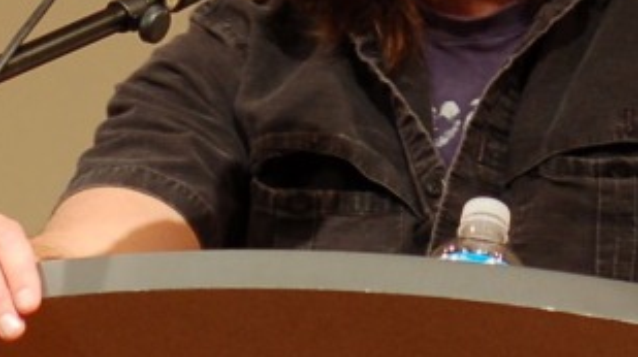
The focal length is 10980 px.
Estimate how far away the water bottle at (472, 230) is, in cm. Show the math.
Endpoints: (438, 257), (515, 258)
True span ≈ 4.3 cm
Span in pixels = √((515 - 438)² + (258 - 257)²) = 77 px
Distance = focal length × true span / span in pixels = 10980 × 4.3 / 77 = 613.2 cm
